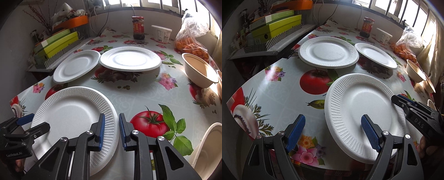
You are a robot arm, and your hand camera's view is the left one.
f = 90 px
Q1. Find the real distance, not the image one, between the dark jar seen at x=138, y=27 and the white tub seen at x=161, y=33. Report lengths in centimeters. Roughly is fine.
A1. around 12 cm

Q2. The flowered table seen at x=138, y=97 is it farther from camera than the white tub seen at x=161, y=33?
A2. nope

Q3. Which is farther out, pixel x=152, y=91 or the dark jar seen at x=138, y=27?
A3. the dark jar seen at x=138, y=27

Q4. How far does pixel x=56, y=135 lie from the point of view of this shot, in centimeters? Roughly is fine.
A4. around 12 cm

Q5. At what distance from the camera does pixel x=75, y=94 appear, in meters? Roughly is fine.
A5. around 0.16 m

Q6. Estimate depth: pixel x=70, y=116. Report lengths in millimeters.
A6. around 138 mm

